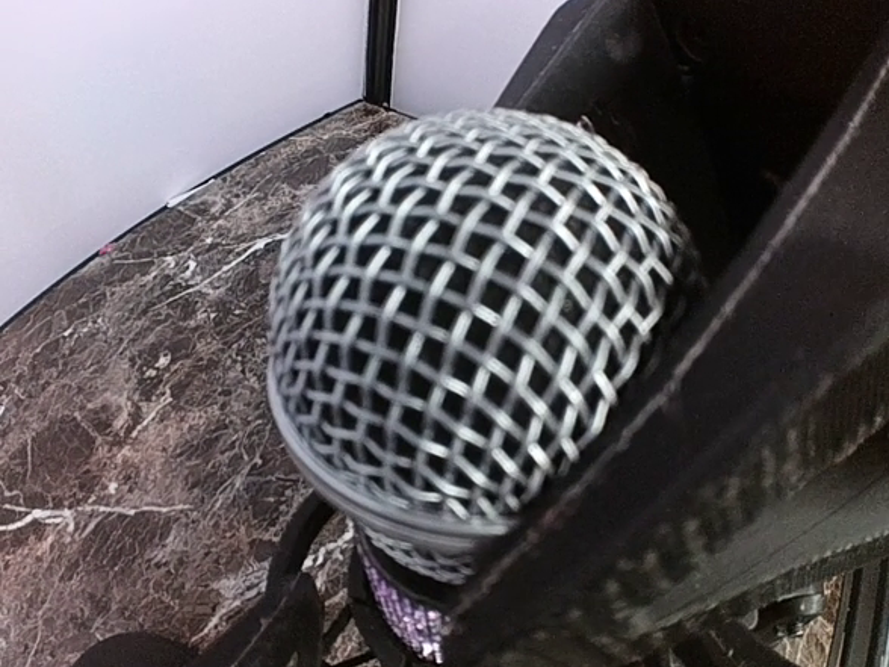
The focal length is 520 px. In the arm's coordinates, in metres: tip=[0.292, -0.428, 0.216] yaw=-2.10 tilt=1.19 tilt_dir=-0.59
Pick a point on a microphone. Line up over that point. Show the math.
Microphone: at (486, 269)
Going straight down, the gripper lands at: (483, 600)
Gap right in the image ≈ -0.012 m
Gap up in the image ≈ 0.002 m
Image right, in the arm's axes = (cos(yaw), sin(yaw)) = (cos(-2.10), sin(-2.10)) = (-0.505, -0.863)
Image up, in the arm's axes = (-sin(yaw), cos(yaw)) = (0.863, -0.505)
Move = gap right × image right + gap up × image up = -0.012 × (-0.505, -0.863) + 0.002 × (0.863, -0.505) = (0.008, 0.009) m
Goal = tip + move = (0.292, -0.428) + (0.008, 0.009) = (0.300, -0.419) m
Length of the move = √(0.008² + 0.009²) = 0.012 m
Lined up to begin with (within 0.02 m)? 0.012 < 0.02, so yes
